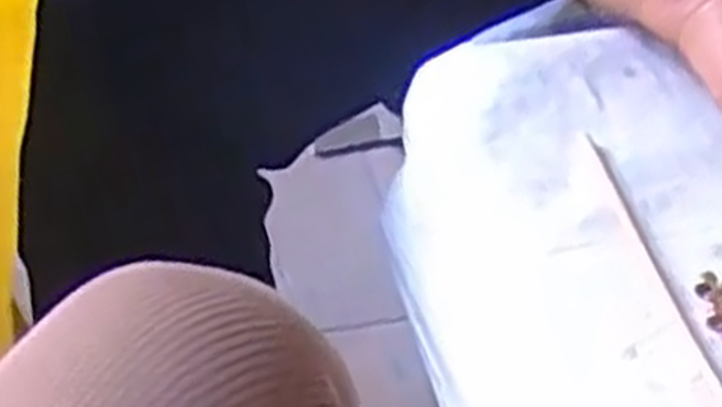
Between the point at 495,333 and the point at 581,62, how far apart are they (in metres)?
0.163

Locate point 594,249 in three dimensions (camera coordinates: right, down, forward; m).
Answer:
(0.103, 0.020, 0.527)

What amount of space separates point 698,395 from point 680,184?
0.130 meters

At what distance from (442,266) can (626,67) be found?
15.4cm

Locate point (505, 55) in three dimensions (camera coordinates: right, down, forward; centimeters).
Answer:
(7.4, -7.6, 61.4)

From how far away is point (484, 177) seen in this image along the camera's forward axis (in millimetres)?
567

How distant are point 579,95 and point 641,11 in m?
0.054

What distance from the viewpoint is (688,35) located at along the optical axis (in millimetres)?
591

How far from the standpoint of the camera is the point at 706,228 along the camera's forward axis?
1.795 feet

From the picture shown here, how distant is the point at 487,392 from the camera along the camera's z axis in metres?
0.530

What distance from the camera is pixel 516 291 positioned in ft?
1.739

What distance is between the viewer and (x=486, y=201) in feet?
1.837

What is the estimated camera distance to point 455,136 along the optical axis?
58.6 centimetres

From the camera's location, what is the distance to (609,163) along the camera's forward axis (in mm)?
572

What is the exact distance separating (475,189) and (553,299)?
81 millimetres

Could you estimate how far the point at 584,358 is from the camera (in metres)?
0.484

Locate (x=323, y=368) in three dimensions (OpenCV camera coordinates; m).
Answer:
(-0.011, 0.048, 0.350)
